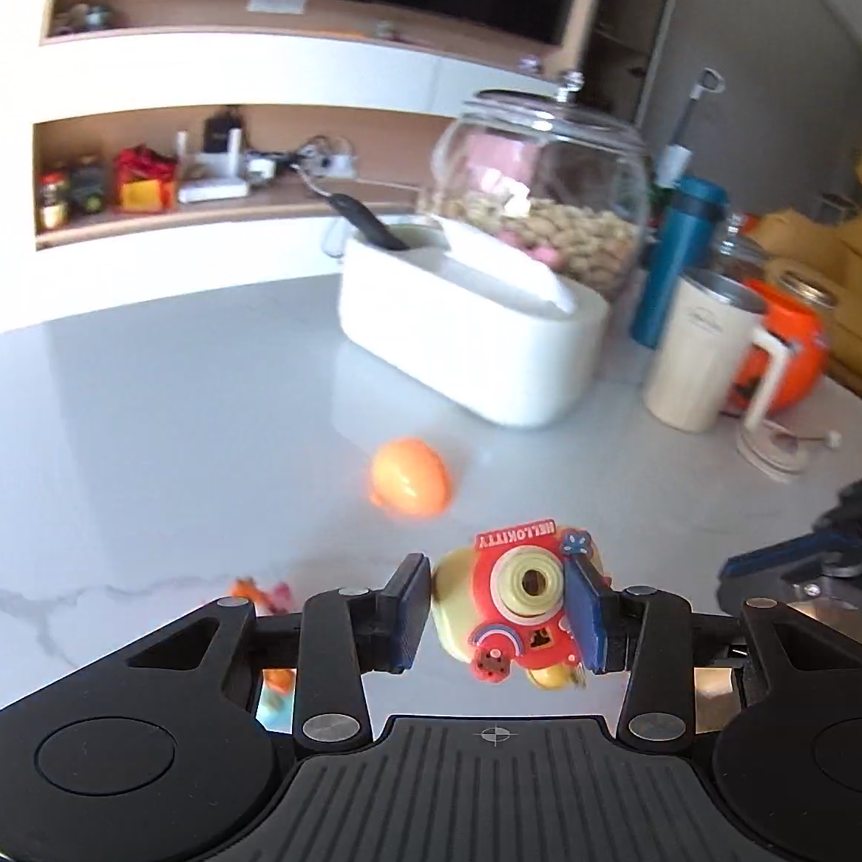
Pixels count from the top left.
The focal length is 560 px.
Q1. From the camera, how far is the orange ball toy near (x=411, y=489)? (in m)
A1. It's 0.335 metres away.

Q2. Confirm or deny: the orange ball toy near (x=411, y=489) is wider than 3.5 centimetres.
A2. yes

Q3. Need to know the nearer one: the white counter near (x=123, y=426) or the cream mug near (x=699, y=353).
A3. Closer: the white counter

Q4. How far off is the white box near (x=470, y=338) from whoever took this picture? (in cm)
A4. Estimated at 41.4 centimetres.

